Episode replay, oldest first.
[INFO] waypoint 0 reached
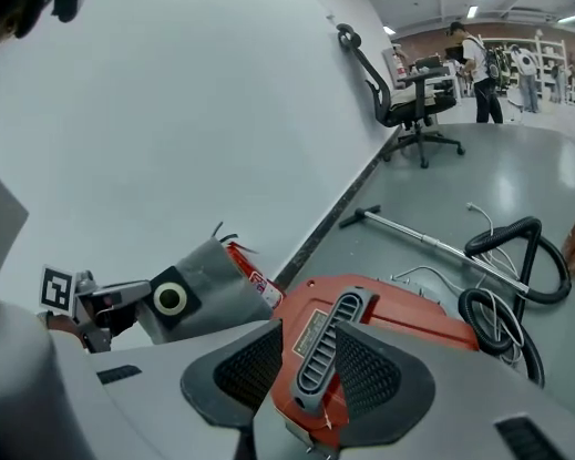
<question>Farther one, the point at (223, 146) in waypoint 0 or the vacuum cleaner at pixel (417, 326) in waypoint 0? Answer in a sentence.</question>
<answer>In terms of distance to the camera, between the point at (223, 146) in waypoint 0 and the vacuum cleaner at pixel (417, 326) in waypoint 0 the larger belongs to the point at (223, 146) in waypoint 0.</answer>
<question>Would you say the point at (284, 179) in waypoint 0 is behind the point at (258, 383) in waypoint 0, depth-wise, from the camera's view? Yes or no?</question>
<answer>yes</answer>
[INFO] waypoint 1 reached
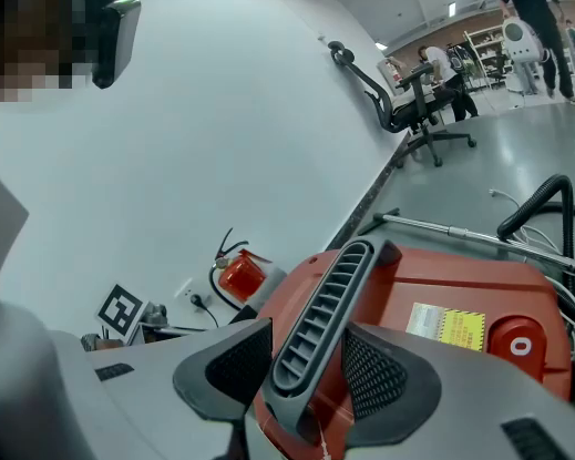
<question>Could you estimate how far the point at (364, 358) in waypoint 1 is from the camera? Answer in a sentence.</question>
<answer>The range from the camera to the point at (364, 358) in waypoint 1 is 69 mm.</answer>
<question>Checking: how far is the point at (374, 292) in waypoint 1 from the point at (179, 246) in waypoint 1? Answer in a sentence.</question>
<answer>Between the point at (374, 292) in waypoint 1 and the point at (179, 246) in waypoint 1, the distance is 585 mm.</answer>
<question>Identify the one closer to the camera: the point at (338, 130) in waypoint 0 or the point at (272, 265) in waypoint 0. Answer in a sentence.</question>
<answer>Of the point at (338, 130) in waypoint 0 and the point at (272, 265) in waypoint 0, the lower depth value goes to the point at (272, 265) in waypoint 0.</answer>
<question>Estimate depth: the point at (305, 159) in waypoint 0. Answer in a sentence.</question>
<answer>Looking through the camera, the point at (305, 159) in waypoint 0 is about 799 mm away.</answer>
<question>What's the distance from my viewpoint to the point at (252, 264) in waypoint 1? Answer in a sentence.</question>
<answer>The camera depth at the point at (252, 264) in waypoint 1 is 515 mm.</answer>
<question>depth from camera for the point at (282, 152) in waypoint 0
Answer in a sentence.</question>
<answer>From where the picture was taken, the point at (282, 152) in waypoint 0 is about 716 mm away.</answer>
